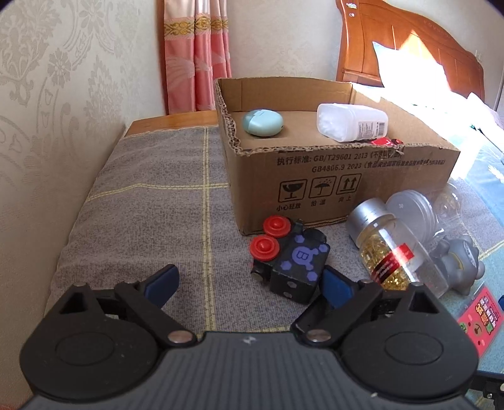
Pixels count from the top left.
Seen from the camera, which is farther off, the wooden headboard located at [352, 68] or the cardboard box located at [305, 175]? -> The wooden headboard
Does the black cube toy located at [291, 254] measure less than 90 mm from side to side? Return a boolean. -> True
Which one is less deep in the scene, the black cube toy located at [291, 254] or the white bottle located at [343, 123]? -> The black cube toy
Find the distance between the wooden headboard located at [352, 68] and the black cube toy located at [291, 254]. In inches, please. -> 53.8 in
